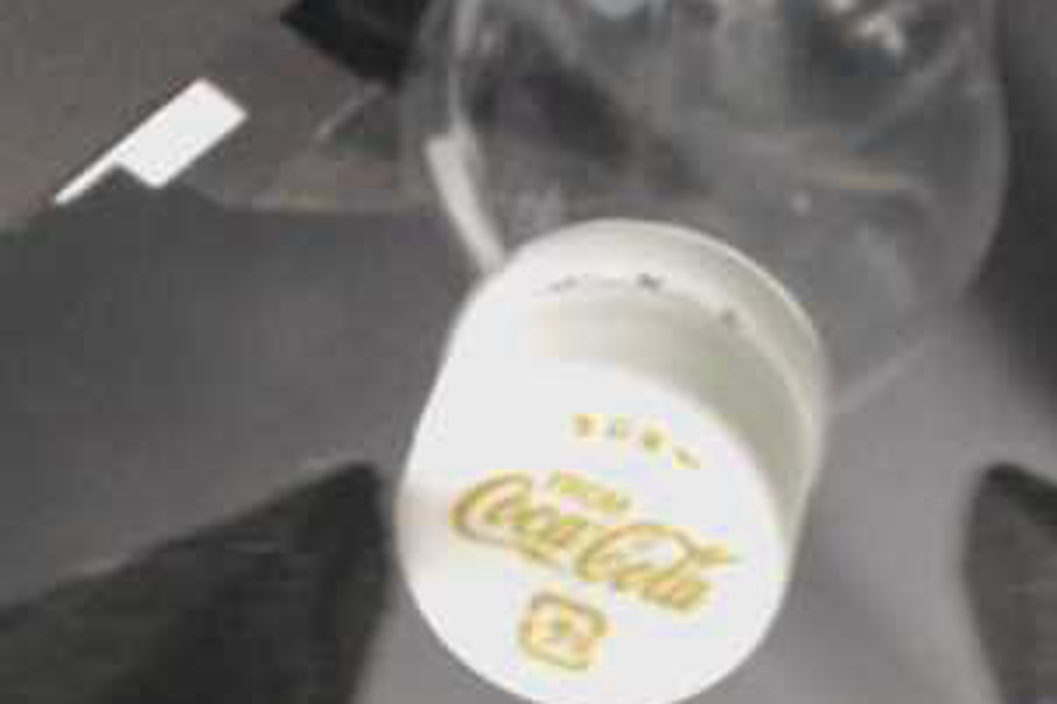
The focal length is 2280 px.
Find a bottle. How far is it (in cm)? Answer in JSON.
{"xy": [708, 124], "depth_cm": 21.2}
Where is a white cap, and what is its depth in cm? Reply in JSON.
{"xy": [621, 432], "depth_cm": 16.2}
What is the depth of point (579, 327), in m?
0.167
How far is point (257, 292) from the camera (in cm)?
39.2
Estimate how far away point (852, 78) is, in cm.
21.6
